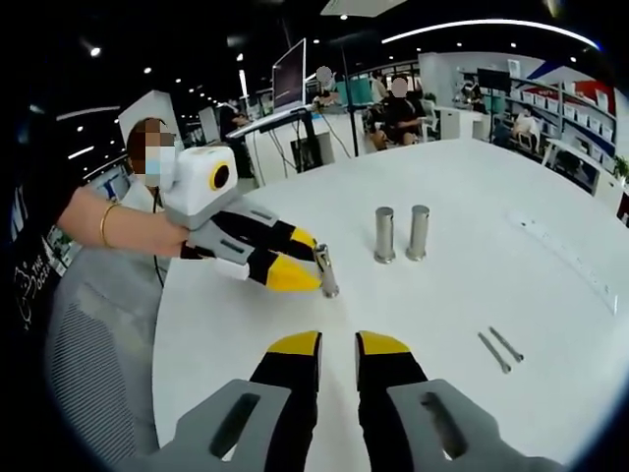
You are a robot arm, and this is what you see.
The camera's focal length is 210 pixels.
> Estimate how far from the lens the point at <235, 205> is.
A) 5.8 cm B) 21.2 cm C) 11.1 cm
B) 21.2 cm
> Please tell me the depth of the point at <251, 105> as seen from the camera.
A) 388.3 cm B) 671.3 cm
A) 388.3 cm
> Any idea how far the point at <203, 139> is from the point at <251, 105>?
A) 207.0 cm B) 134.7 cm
B) 134.7 cm
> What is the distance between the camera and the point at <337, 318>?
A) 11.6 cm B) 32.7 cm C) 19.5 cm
C) 19.5 cm
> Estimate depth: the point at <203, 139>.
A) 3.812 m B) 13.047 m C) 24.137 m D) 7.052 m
A) 3.812 m
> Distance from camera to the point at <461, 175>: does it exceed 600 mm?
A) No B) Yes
A) No
